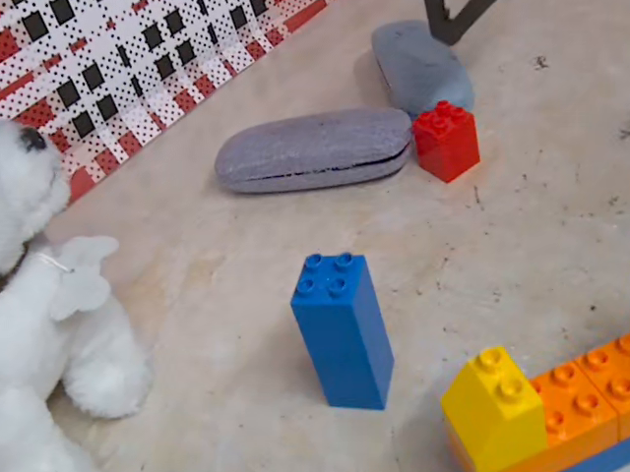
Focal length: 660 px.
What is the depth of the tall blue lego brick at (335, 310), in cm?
34.6
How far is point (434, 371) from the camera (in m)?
0.360
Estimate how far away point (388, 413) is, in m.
0.349
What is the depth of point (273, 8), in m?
0.789
